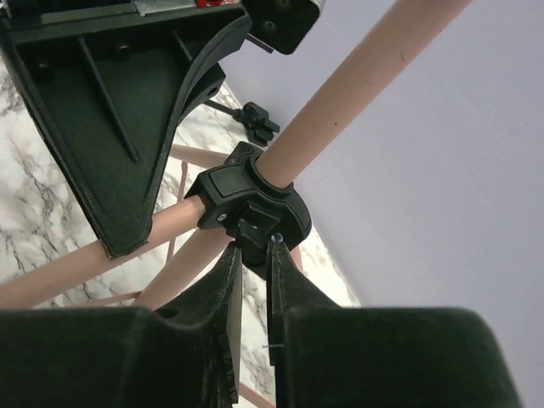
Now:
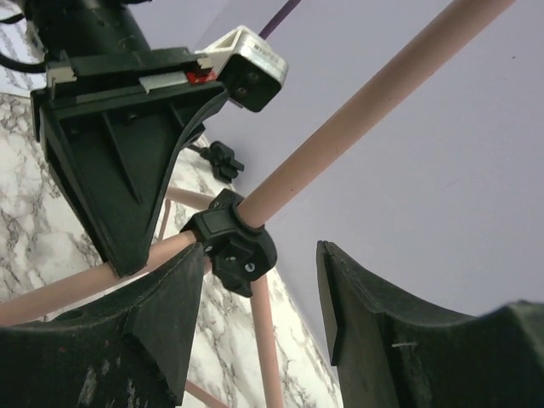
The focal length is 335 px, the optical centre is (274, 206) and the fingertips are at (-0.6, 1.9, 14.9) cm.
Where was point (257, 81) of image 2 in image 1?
[289, 7]
